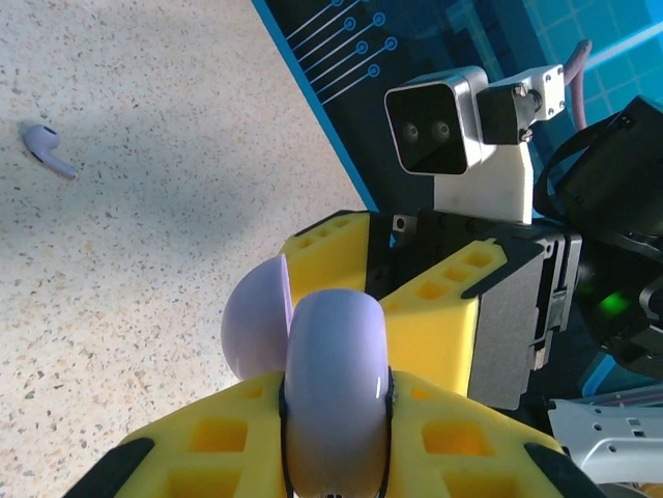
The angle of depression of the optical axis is 28 degrees.
